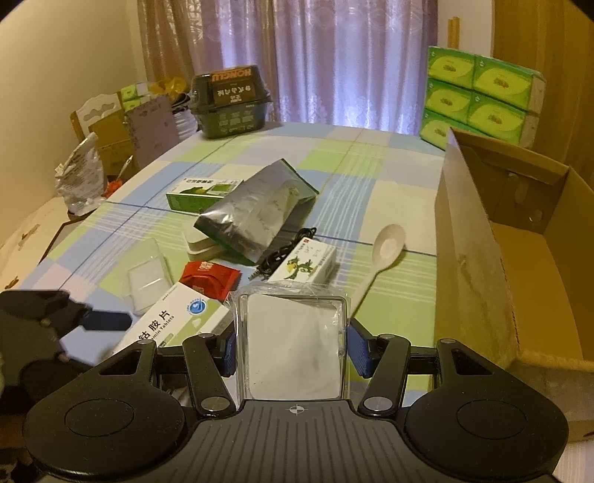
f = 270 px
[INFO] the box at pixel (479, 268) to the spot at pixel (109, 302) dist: 35.7 cm
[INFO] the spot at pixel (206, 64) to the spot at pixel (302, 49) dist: 58.8 cm
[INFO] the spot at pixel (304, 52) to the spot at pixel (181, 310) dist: 147.8 cm
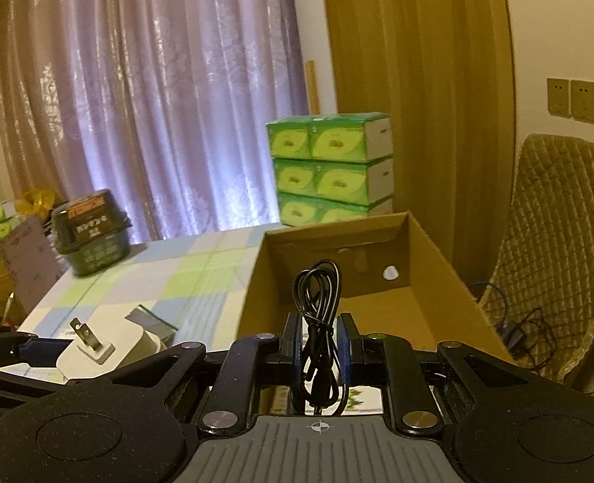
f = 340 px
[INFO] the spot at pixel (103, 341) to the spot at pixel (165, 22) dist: 164.0 cm
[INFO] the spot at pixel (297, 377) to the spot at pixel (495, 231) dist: 100.4 cm
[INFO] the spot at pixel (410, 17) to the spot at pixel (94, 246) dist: 91.9 cm
